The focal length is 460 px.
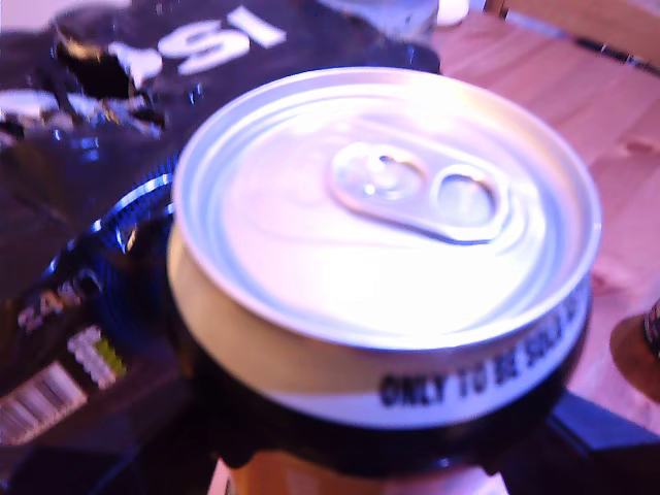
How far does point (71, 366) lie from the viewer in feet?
0.73

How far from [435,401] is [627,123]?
531mm

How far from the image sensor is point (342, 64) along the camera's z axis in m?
0.31

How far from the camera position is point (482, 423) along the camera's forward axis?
63mm

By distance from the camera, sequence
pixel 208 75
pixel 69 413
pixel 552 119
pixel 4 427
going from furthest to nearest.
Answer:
1. pixel 552 119
2. pixel 208 75
3. pixel 69 413
4. pixel 4 427

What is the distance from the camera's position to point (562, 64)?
558mm

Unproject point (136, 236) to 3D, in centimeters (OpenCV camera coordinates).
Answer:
(-9.3, -0.8, 21.8)

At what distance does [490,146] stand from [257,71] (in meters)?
0.25

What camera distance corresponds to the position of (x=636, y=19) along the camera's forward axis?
1.990 feet

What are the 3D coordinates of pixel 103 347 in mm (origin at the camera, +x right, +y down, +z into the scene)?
(-115, 46, 232)

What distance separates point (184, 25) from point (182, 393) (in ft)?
1.07

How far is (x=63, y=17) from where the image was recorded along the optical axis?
0.34 metres

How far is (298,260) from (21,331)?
0.19 metres

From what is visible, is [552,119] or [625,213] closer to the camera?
[625,213]

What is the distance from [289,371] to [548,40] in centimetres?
67.1

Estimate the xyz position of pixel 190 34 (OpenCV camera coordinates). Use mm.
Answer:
(-105, -157, 336)

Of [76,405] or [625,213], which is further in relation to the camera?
[625,213]

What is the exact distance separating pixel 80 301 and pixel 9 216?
0.05 metres

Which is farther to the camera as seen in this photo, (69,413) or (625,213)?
(625,213)

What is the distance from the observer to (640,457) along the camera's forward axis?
6.6 cm

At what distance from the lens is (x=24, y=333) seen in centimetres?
19.8

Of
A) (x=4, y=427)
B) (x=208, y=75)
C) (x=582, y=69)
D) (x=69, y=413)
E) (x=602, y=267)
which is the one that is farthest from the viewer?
(x=582, y=69)

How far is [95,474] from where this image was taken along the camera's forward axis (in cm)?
7.0
